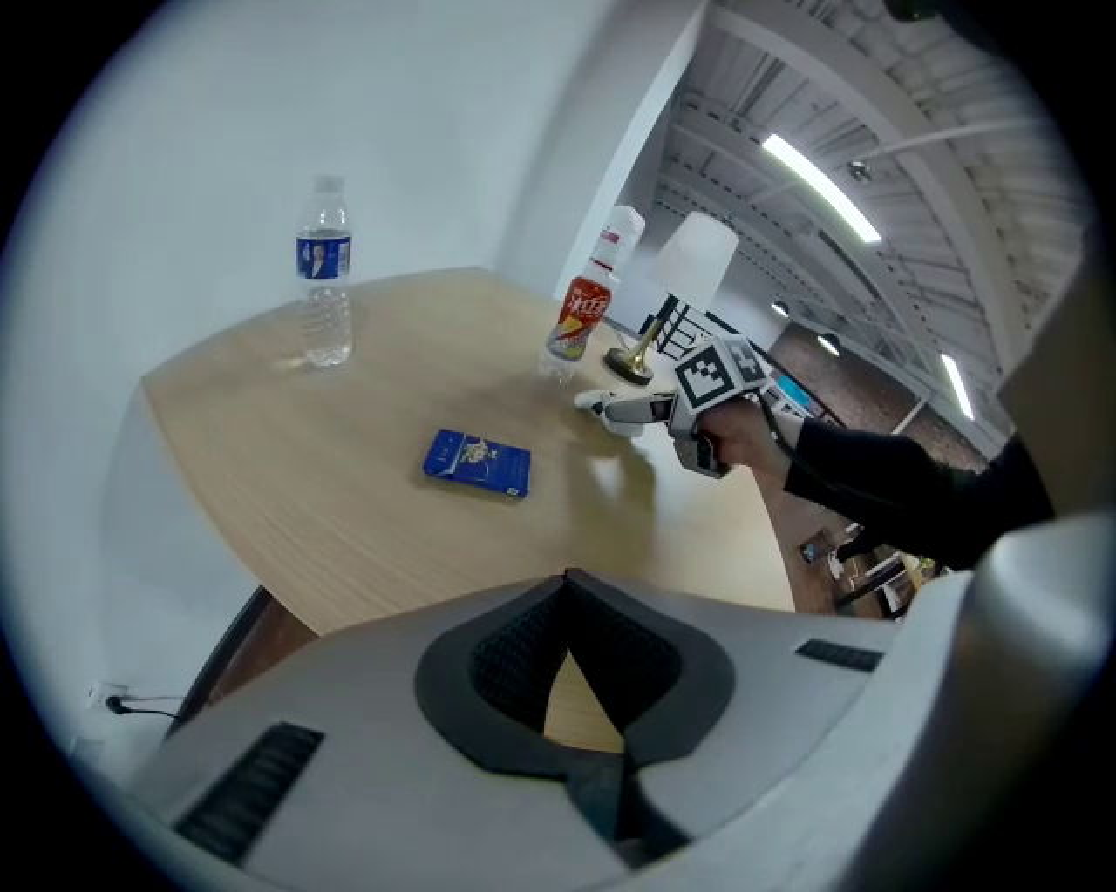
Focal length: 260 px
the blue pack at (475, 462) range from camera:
25.5 centimetres
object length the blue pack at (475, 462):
10.5 centimetres
